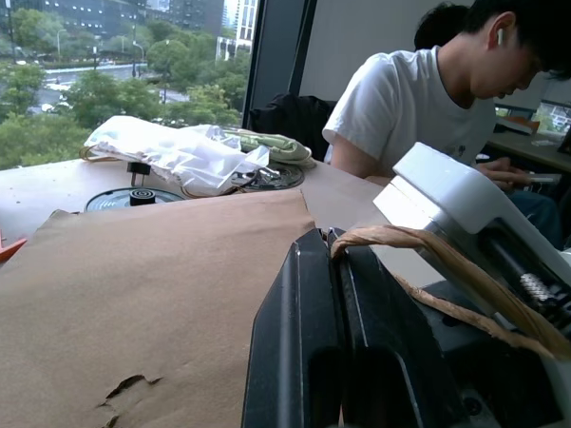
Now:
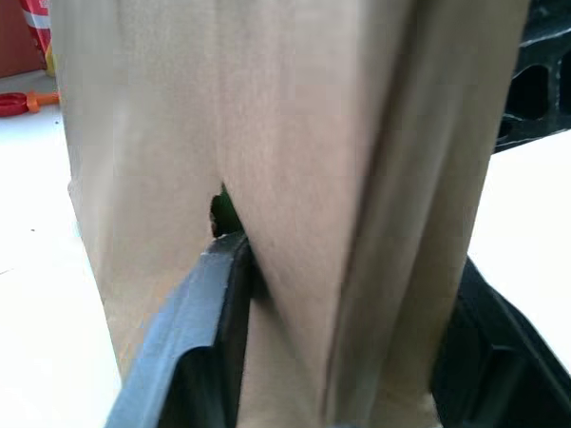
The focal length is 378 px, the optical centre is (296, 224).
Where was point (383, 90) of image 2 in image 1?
out of view
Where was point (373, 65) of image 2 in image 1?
out of view
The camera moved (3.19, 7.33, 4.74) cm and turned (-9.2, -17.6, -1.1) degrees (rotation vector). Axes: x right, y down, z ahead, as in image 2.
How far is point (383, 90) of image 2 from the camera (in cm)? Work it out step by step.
In image 1: out of view, so can't triangulate
Depth by eye ≈ 5.8 cm
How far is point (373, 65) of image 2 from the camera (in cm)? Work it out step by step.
In image 1: out of view, so can't triangulate
Depth by eye ≈ 5.8 cm
